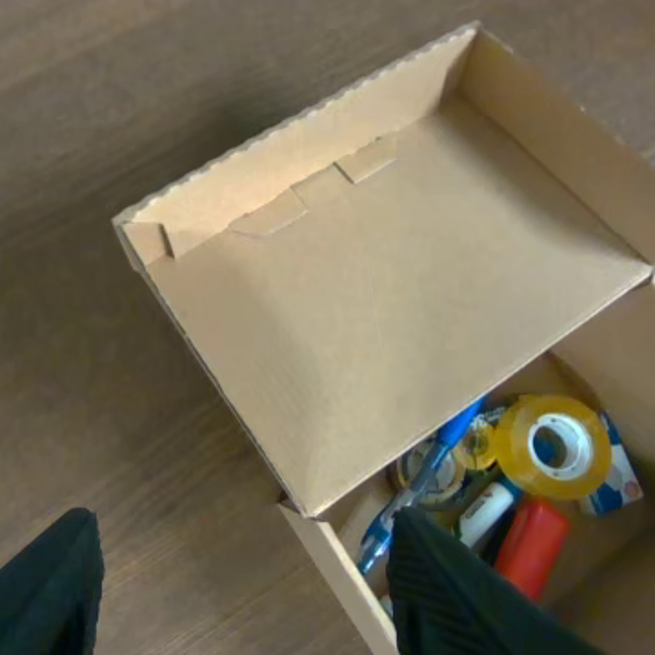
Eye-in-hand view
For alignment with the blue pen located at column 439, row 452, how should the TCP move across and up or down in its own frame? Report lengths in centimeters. right by 10.0 centimeters / down by 12.4 centimeters
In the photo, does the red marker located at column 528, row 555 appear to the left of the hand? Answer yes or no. no
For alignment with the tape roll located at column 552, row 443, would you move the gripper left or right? right
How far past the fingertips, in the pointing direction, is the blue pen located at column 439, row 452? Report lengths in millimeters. 182 millimeters
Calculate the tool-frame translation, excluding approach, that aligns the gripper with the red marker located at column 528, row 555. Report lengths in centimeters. right by 14.0 centimeters / down by 16.0 centimeters
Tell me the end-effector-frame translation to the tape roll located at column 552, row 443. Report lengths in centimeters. right by 16.4 centimeters / down by 12.5 centimeters / forward by 19.1 centimeters
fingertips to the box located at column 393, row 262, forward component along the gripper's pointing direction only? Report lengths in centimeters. 18.6 centimeters
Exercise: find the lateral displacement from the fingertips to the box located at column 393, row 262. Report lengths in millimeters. right by 65 millimeters
